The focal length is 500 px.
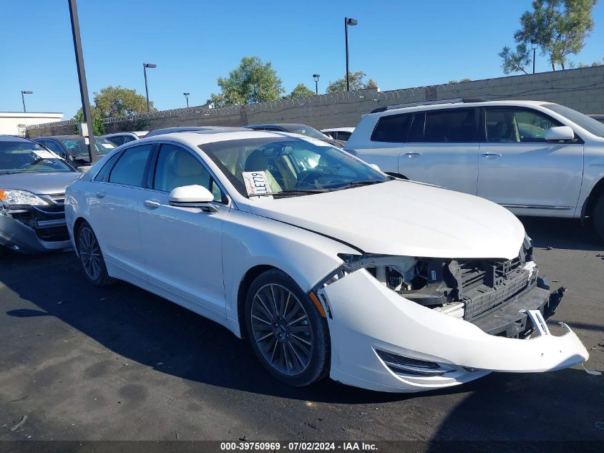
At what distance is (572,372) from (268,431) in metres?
2.02

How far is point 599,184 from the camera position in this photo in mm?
6216

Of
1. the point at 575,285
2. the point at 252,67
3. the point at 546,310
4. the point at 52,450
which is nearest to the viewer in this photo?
the point at 52,450

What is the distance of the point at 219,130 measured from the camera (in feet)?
16.9

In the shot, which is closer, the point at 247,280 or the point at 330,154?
the point at 247,280

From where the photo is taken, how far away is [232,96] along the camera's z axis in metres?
46.9

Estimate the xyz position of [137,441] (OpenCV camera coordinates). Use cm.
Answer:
(-93, 121, 283)

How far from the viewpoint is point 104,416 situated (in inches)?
122

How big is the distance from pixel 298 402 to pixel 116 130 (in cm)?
3352

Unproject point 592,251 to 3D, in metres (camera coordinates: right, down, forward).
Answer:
(3.50, 0.30, 6.06)

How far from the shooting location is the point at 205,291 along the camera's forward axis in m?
3.82

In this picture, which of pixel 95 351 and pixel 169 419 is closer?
pixel 169 419

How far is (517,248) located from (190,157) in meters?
2.60

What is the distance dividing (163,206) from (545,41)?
43229 mm

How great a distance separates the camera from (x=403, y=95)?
842 inches

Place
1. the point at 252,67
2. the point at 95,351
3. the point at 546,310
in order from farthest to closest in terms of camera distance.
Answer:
the point at 252,67
the point at 95,351
the point at 546,310

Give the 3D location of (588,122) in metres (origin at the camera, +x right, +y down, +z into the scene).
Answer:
(3.81, -1.38, 6.67)

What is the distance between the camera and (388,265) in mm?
2892

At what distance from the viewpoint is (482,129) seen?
705 centimetres

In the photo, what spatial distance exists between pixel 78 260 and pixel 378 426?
547cm

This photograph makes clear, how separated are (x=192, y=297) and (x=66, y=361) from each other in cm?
109

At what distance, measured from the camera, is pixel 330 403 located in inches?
121

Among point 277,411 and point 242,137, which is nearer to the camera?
point 277,411
